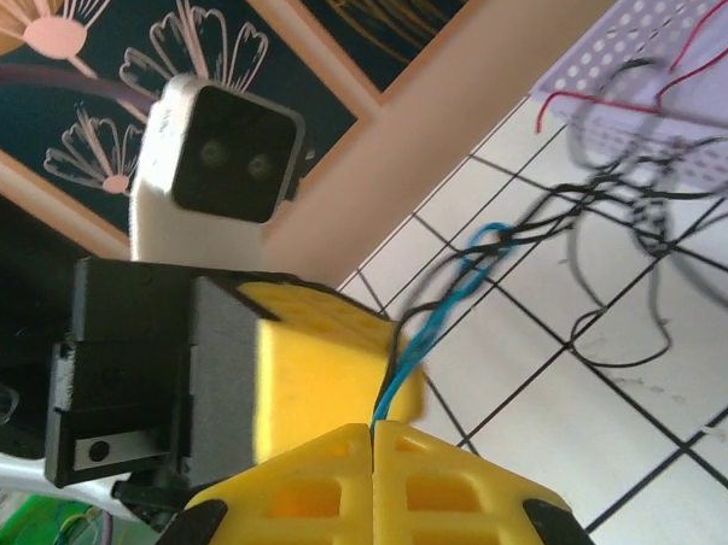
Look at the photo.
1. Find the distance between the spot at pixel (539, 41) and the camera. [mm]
About 636 millimeters
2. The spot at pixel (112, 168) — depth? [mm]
About 556 millimeters
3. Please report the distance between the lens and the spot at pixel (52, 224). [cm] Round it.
About 56 centimeters
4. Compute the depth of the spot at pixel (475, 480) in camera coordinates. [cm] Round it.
About 7 centimeters
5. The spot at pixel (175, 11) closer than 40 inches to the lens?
Yes
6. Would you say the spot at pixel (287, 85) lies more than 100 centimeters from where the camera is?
No
